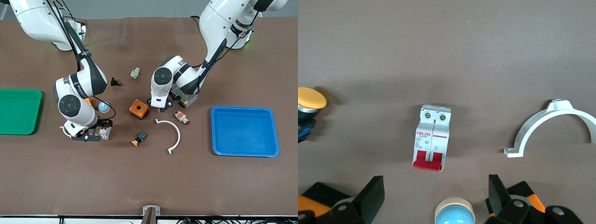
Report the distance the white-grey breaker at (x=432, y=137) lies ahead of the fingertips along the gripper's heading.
36 millimetres ahead.

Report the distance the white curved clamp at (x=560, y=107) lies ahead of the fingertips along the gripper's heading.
81 millimetres ahead.

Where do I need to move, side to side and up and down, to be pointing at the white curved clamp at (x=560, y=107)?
Adjust 162 millimetres to the right and 58 millimetres up.

